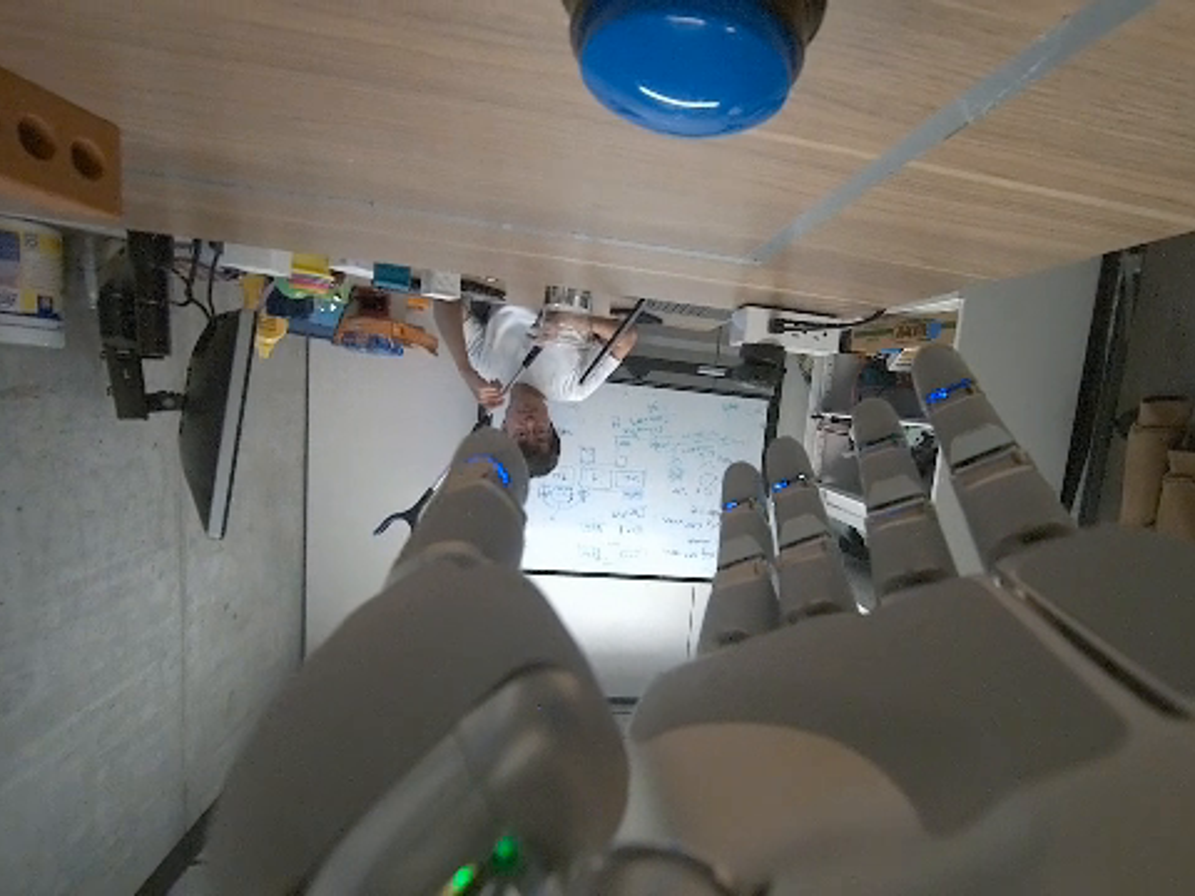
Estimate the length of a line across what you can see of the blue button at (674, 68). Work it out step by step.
Actual size ~ 6.9 cm
Edges: (581, 68), (797, 68)
Apparent size = 797 - 581 = 216 px
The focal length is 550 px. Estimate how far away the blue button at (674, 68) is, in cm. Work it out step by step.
Distance from the camera = focal length * actual size / apparent size = 550 * 6.9 / 216 = 17.6 cm
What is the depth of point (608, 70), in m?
0.178
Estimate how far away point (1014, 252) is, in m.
0.429
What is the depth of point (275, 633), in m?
2.163
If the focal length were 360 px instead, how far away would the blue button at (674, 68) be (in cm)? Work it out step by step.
Distance from the camera = focal length * actual size / apparent size = 360 * 6.9 / 216 = 11.5 cm
